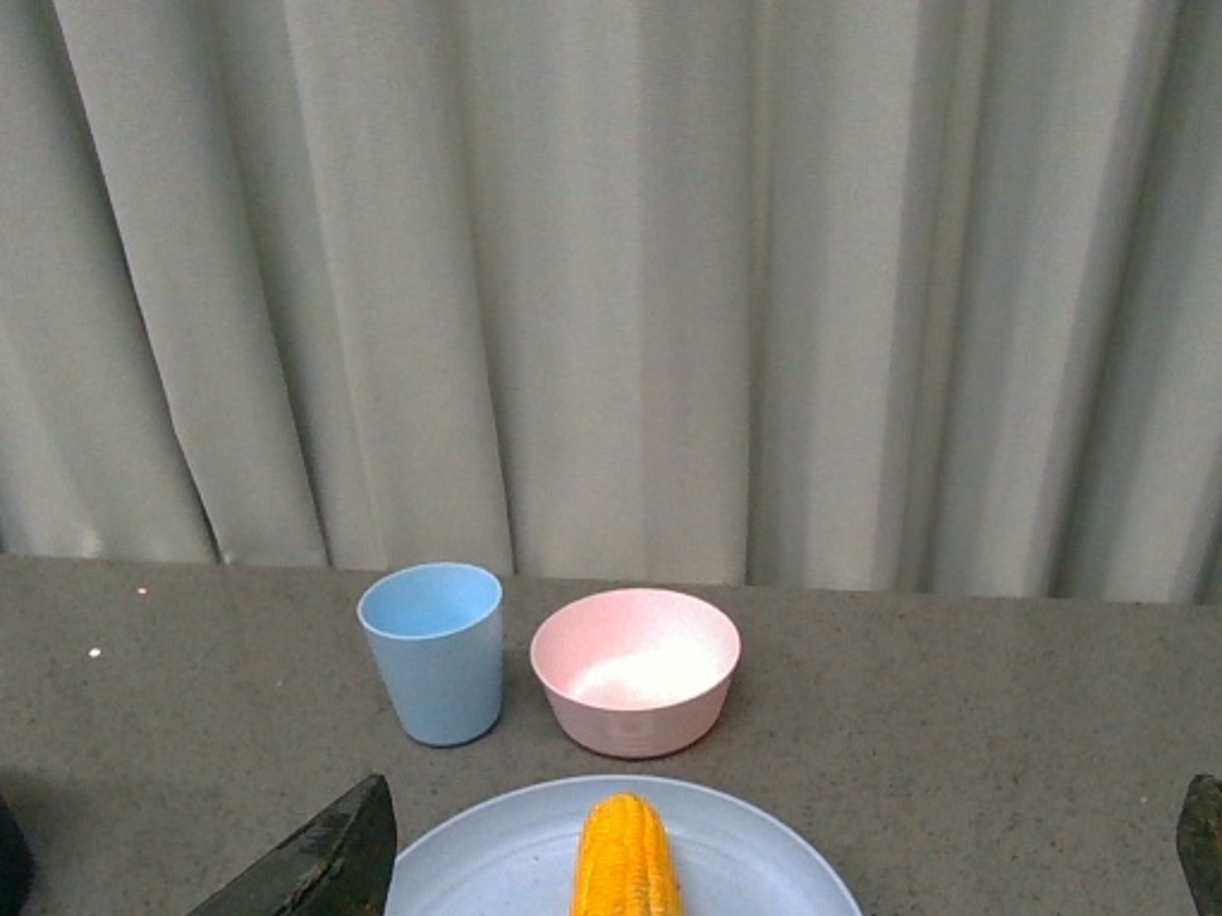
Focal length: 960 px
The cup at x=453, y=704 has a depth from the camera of 52.9 centimeters.
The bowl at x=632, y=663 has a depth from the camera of 60.6 centimeters.
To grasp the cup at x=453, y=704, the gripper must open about 6.7 centimeters.
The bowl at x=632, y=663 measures 11.4 centimeters across.
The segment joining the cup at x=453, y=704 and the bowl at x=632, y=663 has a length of 12.3 centimeters.
